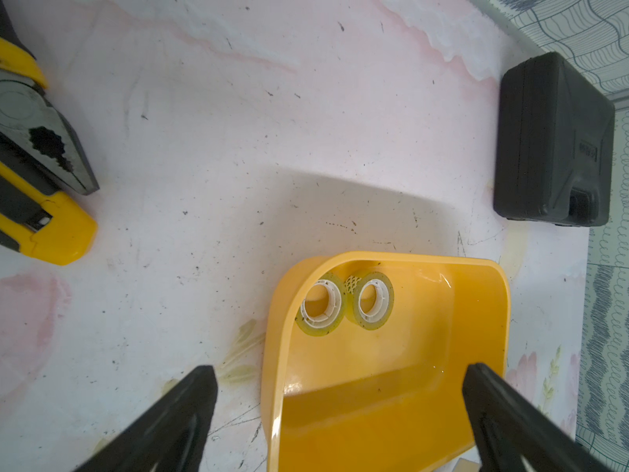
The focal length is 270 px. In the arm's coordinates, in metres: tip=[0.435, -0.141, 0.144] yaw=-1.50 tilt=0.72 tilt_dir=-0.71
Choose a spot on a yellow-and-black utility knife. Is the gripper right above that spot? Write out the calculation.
Yellow-and-black utility knife: at (26, 154)
Spot straight below the gripper: (284, 329)
Gap right in the picture ~ -0.114 m
Gap up in the picture ~ 0.086 m
Picture right, in the arm's axes = (cos(yaw), sin(yaw)) = (cos(-1.50), sin(-1.50)) = (0.071, -0.997)
Picture up, in the arm's axes = (-sin(yaw), cos(yaw)) = (0.997, 0.071)
Move = gap right * picture right + gap up * picture up = -0.114 * (0.071, -0.997) + 0.086 * (0.997, 0.071) = (0.078, 0.120) m
New position = tip + move = (0.435, -0.141) + (0.078, 0.120) = (0.513, -0.021) m
Length of the move = sqrt(0.078**2 + 0.120**2) = 0.143 m
Lined up (within 0.02 m)? 0.143 >= 0.02, so no
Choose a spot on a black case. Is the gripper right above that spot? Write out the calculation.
Black case: at (556, 125)
Spot straight below the gripper: (284, 329)
Gap right in the picture ~ 0.333 m
Gap up in the picture ~ 0.169 m
Picture right, in the arm's axes = (cos(yaw), sin(yaw)) = (cos(-1.50), sin(-1.50)) = (0.071, -0.997)
Picture up, in the arm's axes = (-sin(yaw), cos(yaw)) = (0.997, 0.071)
Move = gap right * picture right + gap up * picture up = 0.333 * (0.071, -0.997) + 0.169 * (0.997, 0.071) = (0.192, -0.320) m
New position = tip + move = (0.435, -0.141) + (0.192, -0.320) = (0.627, -0.461) m
Length of the move = sqrt(0.192**2 + (-0.320)**2) = 0.373 m
Lined up (within 0.02 m)? 0.373 >= 0.02, so no
